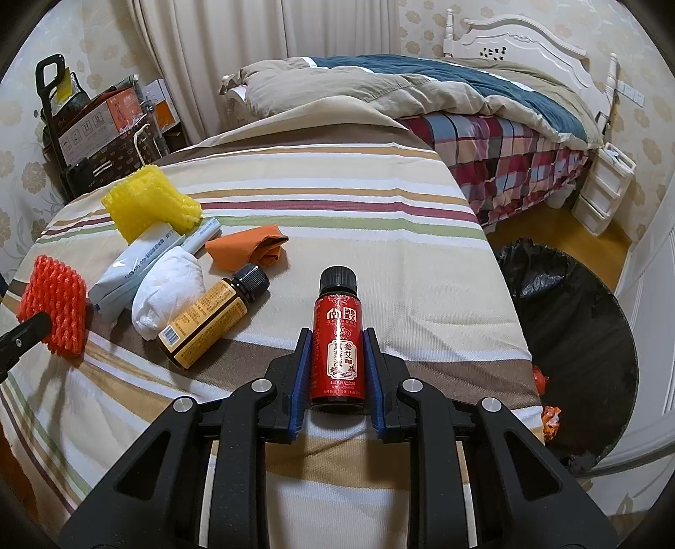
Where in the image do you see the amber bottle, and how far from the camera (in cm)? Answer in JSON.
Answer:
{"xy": [211, 321], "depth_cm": 11.8}

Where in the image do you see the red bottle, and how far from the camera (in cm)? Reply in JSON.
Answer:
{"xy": [338, 338], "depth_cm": 10.7}

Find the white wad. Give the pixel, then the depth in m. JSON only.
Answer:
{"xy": [165, 292], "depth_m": 0.117}

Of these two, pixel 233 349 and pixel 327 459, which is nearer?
pixel 327 459

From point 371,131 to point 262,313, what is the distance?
251mm

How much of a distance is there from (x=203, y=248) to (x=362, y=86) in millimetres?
359

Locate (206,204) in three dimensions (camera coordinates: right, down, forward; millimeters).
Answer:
(-126, -65, 219)

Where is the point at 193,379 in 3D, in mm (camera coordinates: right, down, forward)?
(-77, 57, 115)

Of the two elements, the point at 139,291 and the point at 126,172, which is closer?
the point at 139,291

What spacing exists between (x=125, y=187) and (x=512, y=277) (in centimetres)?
40.0

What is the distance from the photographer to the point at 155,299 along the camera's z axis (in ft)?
0.372

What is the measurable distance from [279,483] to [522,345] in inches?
5.57

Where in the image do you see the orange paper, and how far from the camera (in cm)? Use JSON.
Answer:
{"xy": [249, 249], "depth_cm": 14.6}

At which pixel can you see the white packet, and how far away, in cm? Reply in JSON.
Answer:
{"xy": [135, 262], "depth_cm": 14.0}

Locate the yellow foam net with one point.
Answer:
(148, 203)

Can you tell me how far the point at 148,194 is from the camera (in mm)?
147

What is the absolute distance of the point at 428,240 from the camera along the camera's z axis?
168 mm

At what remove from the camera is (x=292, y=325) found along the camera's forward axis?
0.440ft

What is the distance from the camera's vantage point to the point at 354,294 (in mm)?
128

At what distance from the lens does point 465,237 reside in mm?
170

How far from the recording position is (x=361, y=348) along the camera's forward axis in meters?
0.109

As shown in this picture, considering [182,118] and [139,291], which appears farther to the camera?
[182,118]

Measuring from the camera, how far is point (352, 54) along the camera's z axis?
1.583 meters
